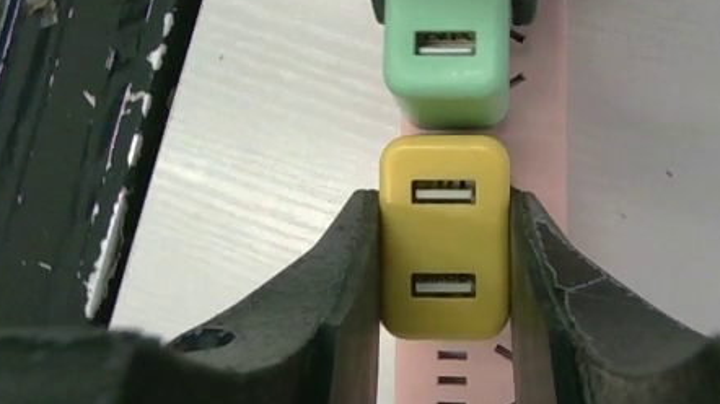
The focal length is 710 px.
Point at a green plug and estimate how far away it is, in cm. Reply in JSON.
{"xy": [447, 33], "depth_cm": 14.5}
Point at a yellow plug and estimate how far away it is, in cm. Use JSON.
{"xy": [443, 237], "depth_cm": 13.5}
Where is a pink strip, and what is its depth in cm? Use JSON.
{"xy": [484, 383], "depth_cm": 17.8}
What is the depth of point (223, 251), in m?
0.25
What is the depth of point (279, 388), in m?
0.05
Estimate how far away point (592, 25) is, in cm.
23.7
